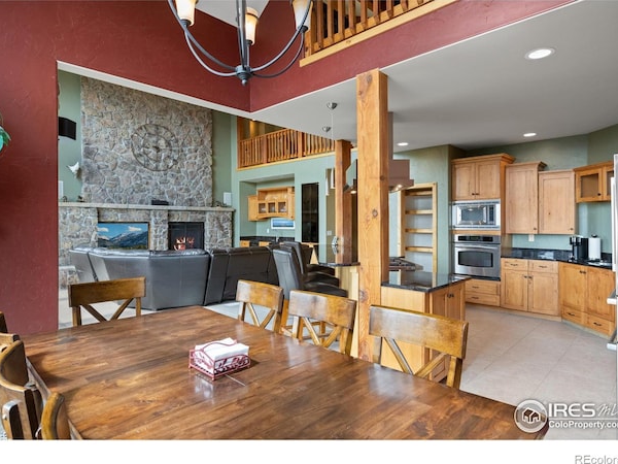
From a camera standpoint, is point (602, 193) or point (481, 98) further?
point (602, 193)

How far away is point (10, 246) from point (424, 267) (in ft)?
18.2

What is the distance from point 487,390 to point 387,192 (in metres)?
1.74

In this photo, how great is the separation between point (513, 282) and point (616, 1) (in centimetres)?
401

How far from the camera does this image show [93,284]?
2.24 m

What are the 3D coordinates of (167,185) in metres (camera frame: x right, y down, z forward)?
(-3.71, -1.23, 9.47)

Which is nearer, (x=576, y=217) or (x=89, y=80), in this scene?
(x=576, y=217)

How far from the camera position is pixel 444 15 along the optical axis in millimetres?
2502

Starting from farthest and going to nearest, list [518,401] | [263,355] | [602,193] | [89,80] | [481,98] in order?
[89,80], [602,193], [481,98], [518,401], [263,355]

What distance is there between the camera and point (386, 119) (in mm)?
2897

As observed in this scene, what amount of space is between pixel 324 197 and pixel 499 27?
18.8ft

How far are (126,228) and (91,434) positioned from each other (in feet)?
28.2

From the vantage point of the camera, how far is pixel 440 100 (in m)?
3.58

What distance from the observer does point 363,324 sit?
120 inches

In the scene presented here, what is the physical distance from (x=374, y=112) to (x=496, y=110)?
6.43 ft

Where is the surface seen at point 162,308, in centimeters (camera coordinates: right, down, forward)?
(-206, 108, 509)

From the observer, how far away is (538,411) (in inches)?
41.5

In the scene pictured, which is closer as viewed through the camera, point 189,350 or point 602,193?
point 189,350

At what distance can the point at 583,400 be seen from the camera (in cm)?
264

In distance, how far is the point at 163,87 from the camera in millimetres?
3312

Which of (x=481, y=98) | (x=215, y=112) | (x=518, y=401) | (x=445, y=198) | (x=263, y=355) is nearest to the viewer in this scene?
(x=263, y=355)

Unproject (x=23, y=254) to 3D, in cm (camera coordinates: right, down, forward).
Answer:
(-205, 16, 260)

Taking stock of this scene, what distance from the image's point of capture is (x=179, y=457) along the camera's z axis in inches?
34.9
